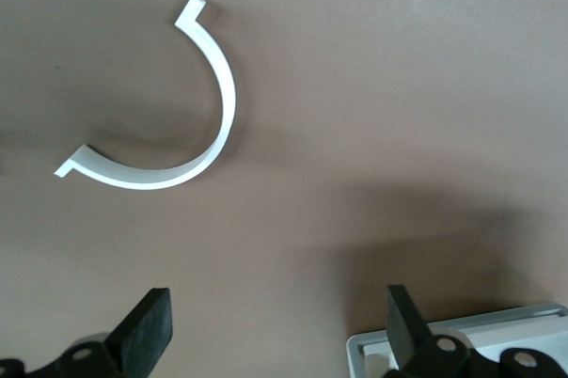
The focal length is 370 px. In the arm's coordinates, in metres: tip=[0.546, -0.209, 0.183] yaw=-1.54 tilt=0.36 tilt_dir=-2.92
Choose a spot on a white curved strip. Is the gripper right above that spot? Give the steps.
White curved strip: at (86, 161)
Where the gripper would land: (276, 138)
Error right in the image ≈ -0.165 m
Error up in the image ≈ -0.007 m
Image right, in the arm's axes = (cos(yaw), sin(yaw)) = (cos(-1.54), sin(-1.54)) = (0.031, -1.000)
Image up, in the arm's axes = (-sin(yaw), cos(yaw)) = (1.000, 0.031)
Move = error right × image right + error up × image up = -0.165 × (0.031, -1.000) + (-0.007) × (1.000, 0.031) = (-0.012, 0.165) m
Goal = tip + move = (0.546, -0.209) + (-0.012, 0.165) = (0.534, -0.044) m
Distance to move = √((-0.012)² + 0.165²) = 0.165 m
Lined up (within 0.02 m)? 0.165 ≥ 0.02, so no
